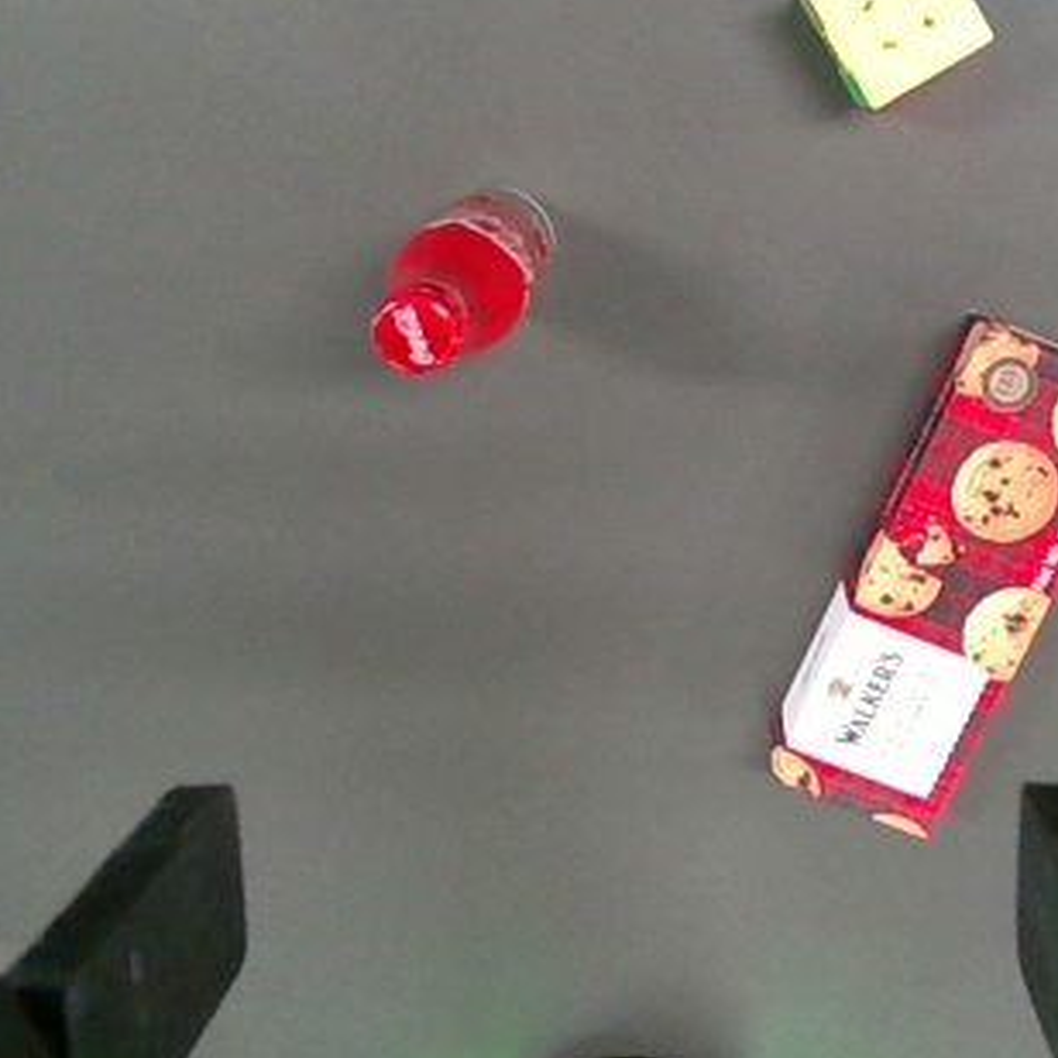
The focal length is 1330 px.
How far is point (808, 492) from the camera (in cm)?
63.4
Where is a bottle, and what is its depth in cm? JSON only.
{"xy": [465, 269], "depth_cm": 47.1}
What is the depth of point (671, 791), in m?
0.67
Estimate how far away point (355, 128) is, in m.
0.59
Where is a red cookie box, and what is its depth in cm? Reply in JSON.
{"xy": [1021, 441], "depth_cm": 58.9}
